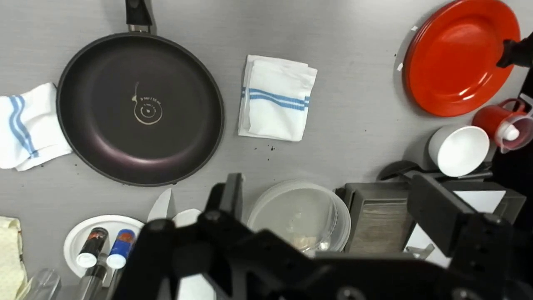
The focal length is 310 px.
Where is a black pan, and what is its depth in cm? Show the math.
Location: (142, 104)
Edge pixels: (82, 159), (193, 55)
Apparent size = sqrt((193 - 82)^2 + (159 - 55)^2) = 152 px
Physical size: about 30.7 cm
Depth = focal length * physical size / apparent size = 310 * 30.7 / 152 = 62.6 cm
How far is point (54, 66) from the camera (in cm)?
58.7
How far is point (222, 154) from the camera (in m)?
0.714
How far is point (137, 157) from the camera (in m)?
0.686
